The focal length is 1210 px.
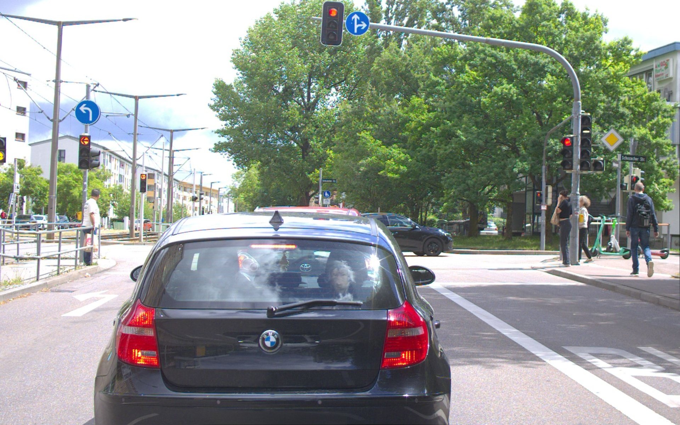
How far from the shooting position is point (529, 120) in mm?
56472

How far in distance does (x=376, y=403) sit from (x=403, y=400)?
0.12 metres

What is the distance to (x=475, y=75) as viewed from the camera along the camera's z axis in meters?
61.3

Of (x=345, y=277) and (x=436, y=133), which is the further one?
(x=436, y=133)

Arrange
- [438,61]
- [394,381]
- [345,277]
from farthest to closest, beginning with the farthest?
[438,61] → [345,277] → [394,381]

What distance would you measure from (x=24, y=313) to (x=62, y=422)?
816 cm

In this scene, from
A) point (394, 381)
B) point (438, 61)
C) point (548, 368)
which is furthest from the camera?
point (438, 61)

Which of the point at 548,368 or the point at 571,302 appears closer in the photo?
the point at 548,368

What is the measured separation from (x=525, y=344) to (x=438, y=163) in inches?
2037

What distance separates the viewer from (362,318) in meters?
5.43

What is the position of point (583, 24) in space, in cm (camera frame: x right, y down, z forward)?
(1215, -903, 5995)

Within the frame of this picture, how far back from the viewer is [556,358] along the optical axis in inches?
475

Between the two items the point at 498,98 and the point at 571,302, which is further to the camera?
the point at 498,98

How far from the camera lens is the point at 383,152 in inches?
2561

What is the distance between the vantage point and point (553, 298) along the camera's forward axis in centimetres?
1977

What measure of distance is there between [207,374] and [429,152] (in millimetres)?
59971

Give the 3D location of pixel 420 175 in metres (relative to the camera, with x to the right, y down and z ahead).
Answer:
(4.59, -1.78, 67.23)

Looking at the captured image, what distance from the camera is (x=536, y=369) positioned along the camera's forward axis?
36.6ft

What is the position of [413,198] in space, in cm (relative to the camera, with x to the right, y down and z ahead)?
(429, -54, 6871)

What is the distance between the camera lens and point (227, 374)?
5297 mm

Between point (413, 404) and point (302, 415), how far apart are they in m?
0.48

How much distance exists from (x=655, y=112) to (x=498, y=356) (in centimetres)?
4963

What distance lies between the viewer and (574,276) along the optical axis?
83.4 ft
